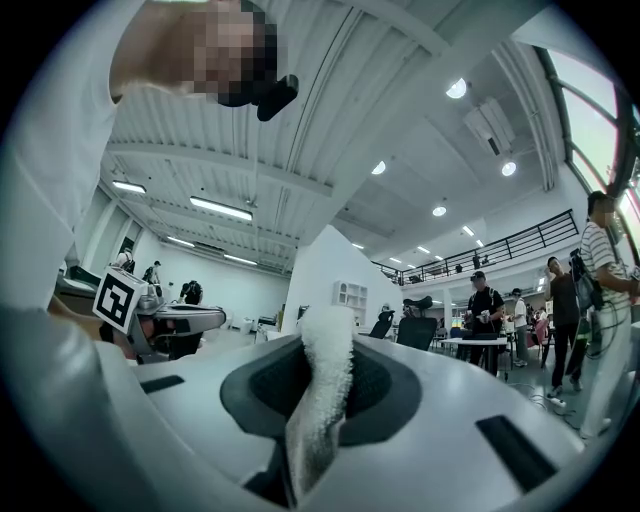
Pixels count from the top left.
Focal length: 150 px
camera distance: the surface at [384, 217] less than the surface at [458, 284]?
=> no
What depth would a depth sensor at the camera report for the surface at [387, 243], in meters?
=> 8.81 m
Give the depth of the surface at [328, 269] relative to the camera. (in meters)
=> 4.19 m
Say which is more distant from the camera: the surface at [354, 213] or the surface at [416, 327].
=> the surface at [354, 213]
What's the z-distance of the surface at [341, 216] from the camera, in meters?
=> 7.34 m
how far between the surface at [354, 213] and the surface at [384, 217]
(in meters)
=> 1.47 m
